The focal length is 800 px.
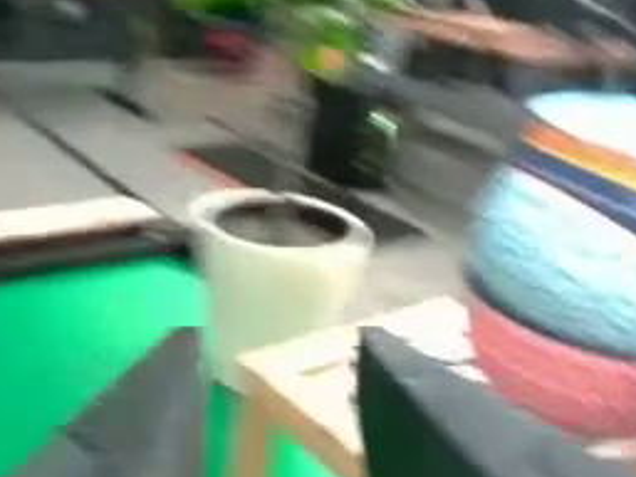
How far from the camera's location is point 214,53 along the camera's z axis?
5.652m

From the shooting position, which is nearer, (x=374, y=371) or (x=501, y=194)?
(x=374, y=371)

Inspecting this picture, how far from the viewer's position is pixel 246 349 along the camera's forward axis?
663 millimetres

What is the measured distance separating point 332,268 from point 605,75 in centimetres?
292.9

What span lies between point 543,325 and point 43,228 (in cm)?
73.3

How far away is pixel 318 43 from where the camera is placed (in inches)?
21.96

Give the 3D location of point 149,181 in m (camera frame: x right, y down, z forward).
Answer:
(-0.832, -0.279, 3.902)

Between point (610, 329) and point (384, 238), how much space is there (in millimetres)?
3274

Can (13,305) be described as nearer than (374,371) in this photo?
No

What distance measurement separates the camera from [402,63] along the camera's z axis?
424.5cm

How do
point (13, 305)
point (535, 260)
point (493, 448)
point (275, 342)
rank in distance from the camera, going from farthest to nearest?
point (13, 305)
point (275, 342)
point (535, 260)
point (493, 448)

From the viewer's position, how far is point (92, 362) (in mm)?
689

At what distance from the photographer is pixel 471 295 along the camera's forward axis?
366 mm

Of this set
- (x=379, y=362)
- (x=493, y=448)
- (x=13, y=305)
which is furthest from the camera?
(x=13, y=305)

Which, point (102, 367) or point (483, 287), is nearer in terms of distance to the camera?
point (483, 287)

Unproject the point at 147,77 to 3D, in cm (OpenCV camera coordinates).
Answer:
(-121.3, -113.7, 560.7)

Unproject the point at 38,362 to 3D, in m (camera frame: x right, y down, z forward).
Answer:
(-0.243, 0.107, 0.676)

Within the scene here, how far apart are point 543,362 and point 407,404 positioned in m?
0.262

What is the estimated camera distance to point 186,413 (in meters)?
0.080

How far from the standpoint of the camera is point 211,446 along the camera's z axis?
60.1cm

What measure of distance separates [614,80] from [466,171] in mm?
1497

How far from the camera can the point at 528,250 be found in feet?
1.087

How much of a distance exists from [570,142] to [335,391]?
0.497 feet
